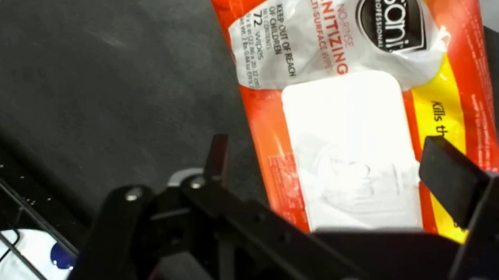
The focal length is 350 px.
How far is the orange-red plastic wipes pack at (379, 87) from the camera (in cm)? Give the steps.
True size ≈ 13.9 cm
Edges: (245, 109), (487, 71)
Size in pixels = √((487 - 245)² + (109 - 71)²) = 245 px
Distance from the camera = focal length × true size / size in pixels = 350 × 13.9 / 245 = 19.9 cm
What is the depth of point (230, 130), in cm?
27.5
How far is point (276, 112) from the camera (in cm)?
22.2
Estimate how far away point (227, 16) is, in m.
0.23
